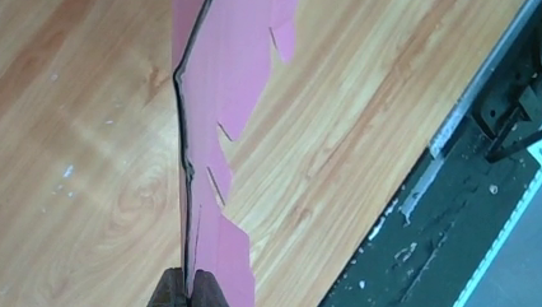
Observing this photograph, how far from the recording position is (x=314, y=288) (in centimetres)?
41.4

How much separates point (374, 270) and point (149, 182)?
0.201m

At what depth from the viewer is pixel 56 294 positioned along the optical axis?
31.1cm

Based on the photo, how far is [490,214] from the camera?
0.501 m

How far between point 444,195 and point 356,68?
0.446 ft

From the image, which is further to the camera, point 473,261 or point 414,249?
point 473,261

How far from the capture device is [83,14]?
0.311 meters

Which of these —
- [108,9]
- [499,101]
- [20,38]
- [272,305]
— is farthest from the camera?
[499,101]

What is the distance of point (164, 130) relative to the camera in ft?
1.119

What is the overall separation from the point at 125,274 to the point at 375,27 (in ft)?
0.822

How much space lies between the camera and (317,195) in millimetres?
408

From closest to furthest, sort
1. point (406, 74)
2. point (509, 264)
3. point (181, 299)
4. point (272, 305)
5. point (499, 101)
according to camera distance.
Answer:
point (181, 299)
point (272, 305)
point (406, 74)
point (499, 101)
point (509, 264)

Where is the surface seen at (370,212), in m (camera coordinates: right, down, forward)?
(0.075, 0.046, 0.436)

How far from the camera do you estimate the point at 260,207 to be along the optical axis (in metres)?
0.383

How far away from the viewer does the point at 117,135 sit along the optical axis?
326 mm

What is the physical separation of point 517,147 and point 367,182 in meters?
0.149

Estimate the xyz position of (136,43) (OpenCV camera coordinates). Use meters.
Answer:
(-0.080, -0.065, 0.328)

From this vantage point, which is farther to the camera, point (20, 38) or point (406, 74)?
point (406, 74)

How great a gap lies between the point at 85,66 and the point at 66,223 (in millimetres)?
92

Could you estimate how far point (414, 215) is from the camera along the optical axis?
457 mm

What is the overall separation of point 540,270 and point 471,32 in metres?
0.239

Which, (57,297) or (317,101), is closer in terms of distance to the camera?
(57,297)

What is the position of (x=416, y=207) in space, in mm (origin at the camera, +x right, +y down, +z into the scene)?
(115, 44, 458)
